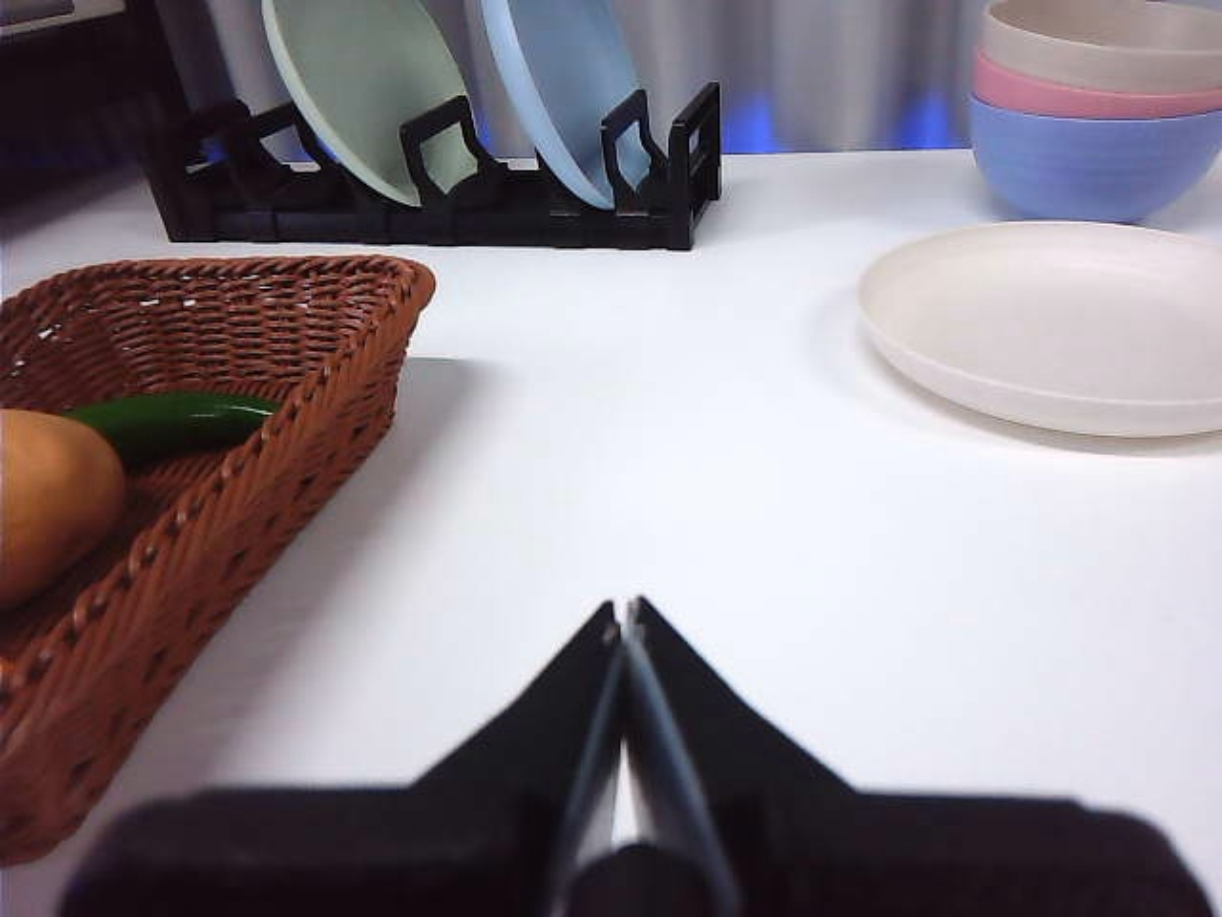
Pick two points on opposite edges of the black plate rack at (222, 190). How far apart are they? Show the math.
Actual size ≈ 9.1 cm
Edge pixels: (432, 111), (436, 242)
Apparent size = √((436 − 432)² + (242 − 111)²) = 131 px
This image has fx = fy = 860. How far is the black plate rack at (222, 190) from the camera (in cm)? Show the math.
Depth = focal length × actual size ÷ apparent size = 860 × 9.1 ÷ 131 = 59.7 cm
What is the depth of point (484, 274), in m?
0.547
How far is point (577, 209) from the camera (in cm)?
57.0
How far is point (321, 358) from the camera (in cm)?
40.0
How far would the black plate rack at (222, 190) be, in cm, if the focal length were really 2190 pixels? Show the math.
Depth = focal length × actual size ÷ apparent size = 2190 × 9.1 ÷ 131 = 152.1 cm
